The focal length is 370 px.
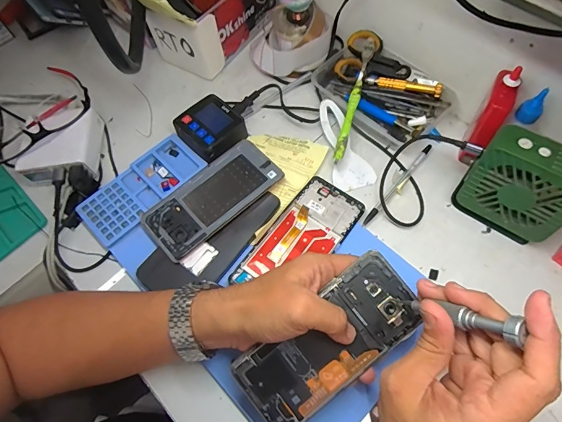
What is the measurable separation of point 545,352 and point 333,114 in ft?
1.184

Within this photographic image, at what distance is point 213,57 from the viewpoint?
51.9 cm

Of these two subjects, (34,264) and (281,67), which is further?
(281,67)

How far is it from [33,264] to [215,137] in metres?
0.259

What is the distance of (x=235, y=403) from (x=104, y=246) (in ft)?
0.738

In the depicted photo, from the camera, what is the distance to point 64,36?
25.00 inches

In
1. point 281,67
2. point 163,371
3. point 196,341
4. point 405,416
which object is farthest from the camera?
point 281,67

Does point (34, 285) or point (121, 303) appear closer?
point (121, 303)

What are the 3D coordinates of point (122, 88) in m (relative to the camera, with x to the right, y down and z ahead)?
(-0.239, -0.184, 0.557)

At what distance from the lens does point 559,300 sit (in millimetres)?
368

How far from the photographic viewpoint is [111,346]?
12.66 inches

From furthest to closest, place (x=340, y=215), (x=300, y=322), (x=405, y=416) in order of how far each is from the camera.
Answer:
(x=340, y=215) > (x=300, y=322) > (x=405, y=416)

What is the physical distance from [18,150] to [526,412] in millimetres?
559

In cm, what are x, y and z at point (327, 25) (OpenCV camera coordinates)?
(6.1, -24.6, 48.7)

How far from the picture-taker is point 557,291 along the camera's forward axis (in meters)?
0.372

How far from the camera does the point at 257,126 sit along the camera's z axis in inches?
19.53

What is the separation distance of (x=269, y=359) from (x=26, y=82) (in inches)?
22.35

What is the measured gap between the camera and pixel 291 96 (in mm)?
515

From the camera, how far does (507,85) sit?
0.369 m

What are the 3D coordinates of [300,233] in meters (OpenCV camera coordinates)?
(0.022, 0.025, 0.412)

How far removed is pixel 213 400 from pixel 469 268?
0.294 metres

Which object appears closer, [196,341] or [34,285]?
[196,341]

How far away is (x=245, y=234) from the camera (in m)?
0.405
